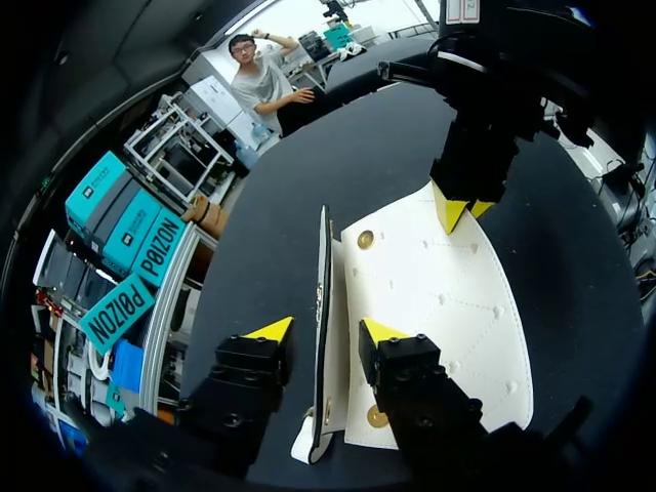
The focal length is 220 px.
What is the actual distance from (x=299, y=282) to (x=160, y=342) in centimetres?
74.0

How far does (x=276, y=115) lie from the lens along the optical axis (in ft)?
4.048

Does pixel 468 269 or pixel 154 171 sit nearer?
pixel 468 269

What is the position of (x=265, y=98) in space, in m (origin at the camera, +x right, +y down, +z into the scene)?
(-0.418, -0.979, 1.188)

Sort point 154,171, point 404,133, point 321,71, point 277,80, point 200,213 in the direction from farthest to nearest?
1. point 321,71
2. point 154,171
3. point 277,80
4. point 200,213
5. point 404,133

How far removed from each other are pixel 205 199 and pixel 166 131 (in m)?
2.824

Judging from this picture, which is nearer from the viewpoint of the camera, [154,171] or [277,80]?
[277,80]

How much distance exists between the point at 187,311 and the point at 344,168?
1.160 m

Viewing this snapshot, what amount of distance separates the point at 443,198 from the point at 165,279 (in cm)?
93.6

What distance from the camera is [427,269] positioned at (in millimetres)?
149

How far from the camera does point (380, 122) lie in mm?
384

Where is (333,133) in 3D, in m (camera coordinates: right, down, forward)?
(0.014, -0.259, 0.466)

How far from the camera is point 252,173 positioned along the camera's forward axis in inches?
24.75

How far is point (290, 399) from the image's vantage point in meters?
0.183

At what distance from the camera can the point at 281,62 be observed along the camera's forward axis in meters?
1.102

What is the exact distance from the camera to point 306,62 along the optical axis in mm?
3081

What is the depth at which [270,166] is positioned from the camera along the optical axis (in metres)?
0.566

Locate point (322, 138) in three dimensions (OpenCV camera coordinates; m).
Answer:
(-0.013, -0.253, 0.482)

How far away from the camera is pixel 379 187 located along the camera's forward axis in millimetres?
283

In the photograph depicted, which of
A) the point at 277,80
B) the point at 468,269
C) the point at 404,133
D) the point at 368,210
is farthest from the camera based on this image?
the point at 277,80

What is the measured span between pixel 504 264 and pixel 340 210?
0.715ft

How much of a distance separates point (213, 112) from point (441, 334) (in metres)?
4.425

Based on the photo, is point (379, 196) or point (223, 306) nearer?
point (379, 196)
